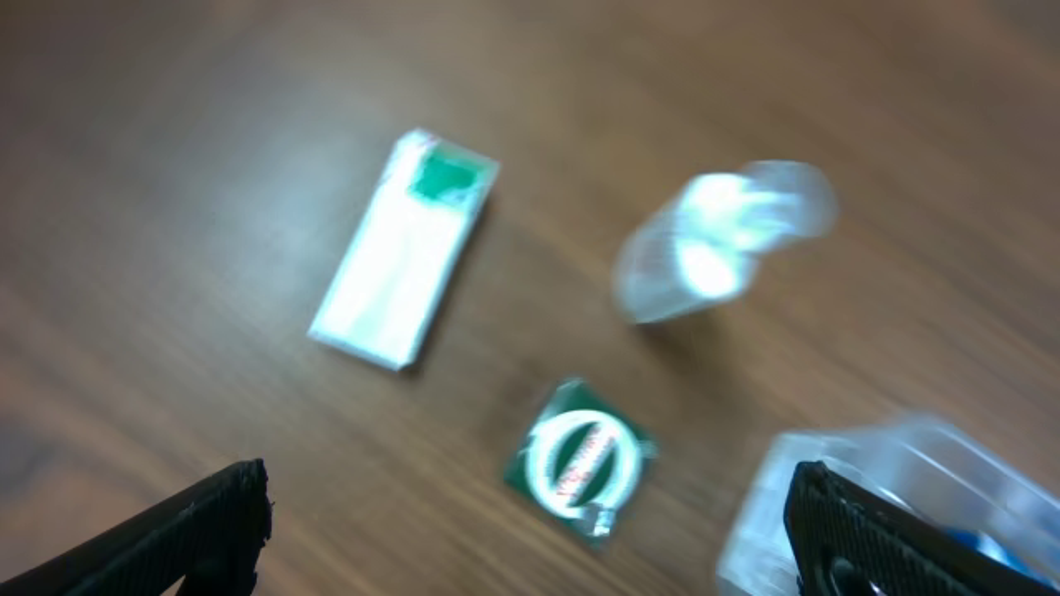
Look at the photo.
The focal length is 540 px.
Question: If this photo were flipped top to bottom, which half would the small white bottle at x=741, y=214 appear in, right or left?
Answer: Right.

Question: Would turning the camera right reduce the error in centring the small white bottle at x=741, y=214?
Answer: Yes.

